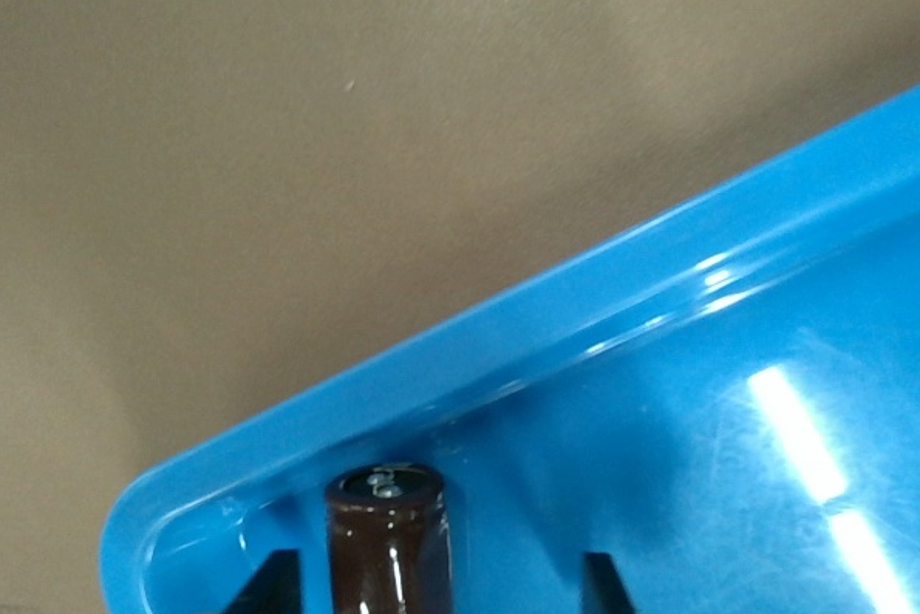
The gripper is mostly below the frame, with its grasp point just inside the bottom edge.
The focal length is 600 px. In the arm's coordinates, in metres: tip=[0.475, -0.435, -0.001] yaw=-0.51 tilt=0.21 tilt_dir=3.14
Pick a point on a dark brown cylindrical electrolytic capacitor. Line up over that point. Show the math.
Dark brown cylindrical electrolytic capacitor: pixel (388, 528)
Spot straight below the gripper: (440, 595)
Gap right in the picture ≈ -0.001 m
Gap up in the picture ≈ 0.036 m
Picture right, in the arm's axes = (cos(yaw), sin(yaw)) = (cos(-0.51), sin(-0.51)) = (0.873, -0.488)
Picture up, in the arm's axes = (-sin(yaw), cos(yaw)) = (0.488, 0.873)
Move = gap right × picture right + gap up × picture up = -0.001 × (0.873, -0.488) + 0.036 × (0.488, 0.873) = (0.017, 0.032) m
Target = tip + move = (0.475, -0.435) + (0.017, 0.032) = (0.492, -0.403) m
Distance to move = √(0.017² + 0.032²) = 0.036 m
Lined up before the move (within 0.02 m)? 0.036 ≥ 0.02, so no
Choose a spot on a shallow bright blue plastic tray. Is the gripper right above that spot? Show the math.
Shallow bright blue plastic tray: pixel (718, 401)
Spot straight below the gripper: (440, 595)
Gap right in the picture ≈ 0.070 m
Gap up in the picture ≈ 0.055 m
Picture right, in the arm's axes = (cos(yaw), sin(yaw)) = (cos(-0.51), sin(-0.51)) = (0.873, -0.488)
Picture up, in the arm's axes = (-sin(yaw), cos(yaw)) = (0.488, 0.873)
Move = gap right × picture right + gap up × picture up = 0.070 × (0.873, -0.488) + 0.055 × (0.488, 0.873) = (0.088, 0.014) m
Target = tip + move = (0.475, -0.435) + (0.088, 0.014) = (0.563, -0.421) m
Distance to move = √(0.088² + 0.014²) = 0.089 m
Lined up (within 0.02 m)? 0.089 ≥ 0.02, so no
